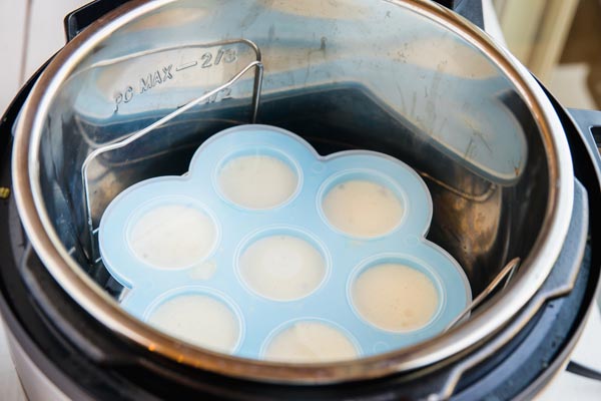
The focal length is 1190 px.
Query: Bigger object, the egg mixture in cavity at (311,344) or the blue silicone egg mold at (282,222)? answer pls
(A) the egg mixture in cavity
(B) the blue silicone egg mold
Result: (B)
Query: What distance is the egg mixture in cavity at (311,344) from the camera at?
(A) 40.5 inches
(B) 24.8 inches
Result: (B)
